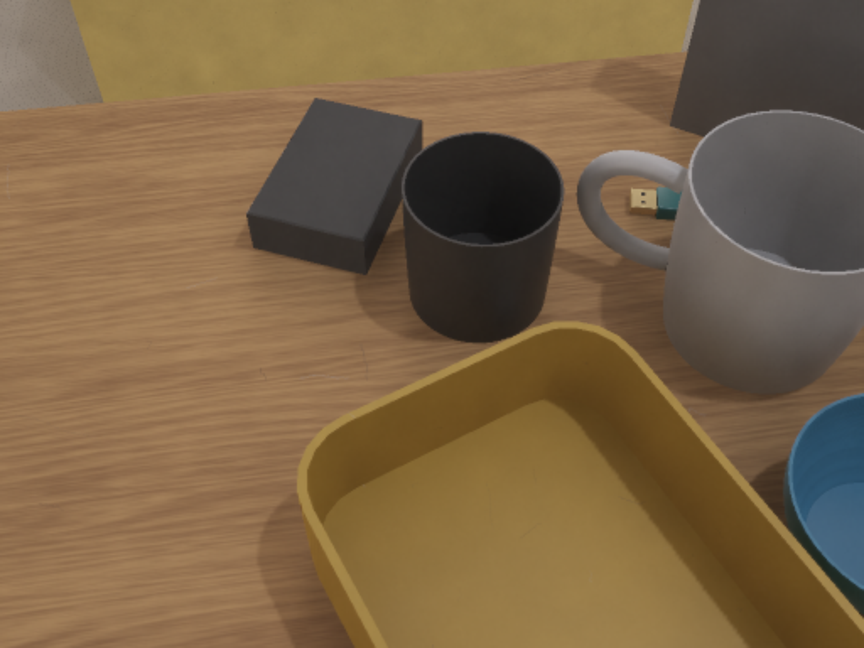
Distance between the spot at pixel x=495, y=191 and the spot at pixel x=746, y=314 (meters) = 0.12
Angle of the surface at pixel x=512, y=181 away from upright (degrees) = 2
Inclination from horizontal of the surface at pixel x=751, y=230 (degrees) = 83
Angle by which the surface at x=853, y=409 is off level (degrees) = 82
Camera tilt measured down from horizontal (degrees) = 52
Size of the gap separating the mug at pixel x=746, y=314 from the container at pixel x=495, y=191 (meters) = 0.01
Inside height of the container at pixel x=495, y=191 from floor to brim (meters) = 0.06
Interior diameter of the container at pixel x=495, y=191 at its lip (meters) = 0.06
